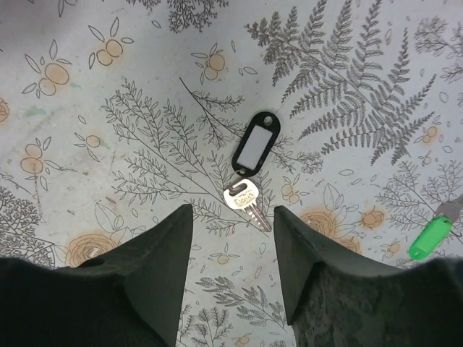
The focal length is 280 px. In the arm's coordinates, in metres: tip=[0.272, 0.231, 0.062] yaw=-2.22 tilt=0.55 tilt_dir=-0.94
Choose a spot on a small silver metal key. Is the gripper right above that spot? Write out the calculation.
Small silver metal key: at (243, 200)
Where the gripper would land: (219, 175)
Error right in the image ≈ 0.017 m
Error up in the image ≈ -0.021 m
Image right, in the arm's axes = (cos(yaw), sin(yaw)) = (cos(-2.22), sin(-2.22)) = (-0.605, -0.797)
Image up, in the arm's axes = (-sin(yaw), cos(yaw)) = (0.797, -0.605)
Move = error right * image right + error up * image up = 0.017 * (-0.605, -0.797) + (-0.021) * (0.797, -0.605) = (-0.027, -0.001) m
New position = tip + move = (0.272, 0.231) + (-0.027, -0.001) = (0.245, 0.230) m
Length of the move = sqrt((-0.027)^2 + (-0.001)^2) = 0.027 m
Lined up (within 0.02 m)? 0.027 >= 0.02, so no
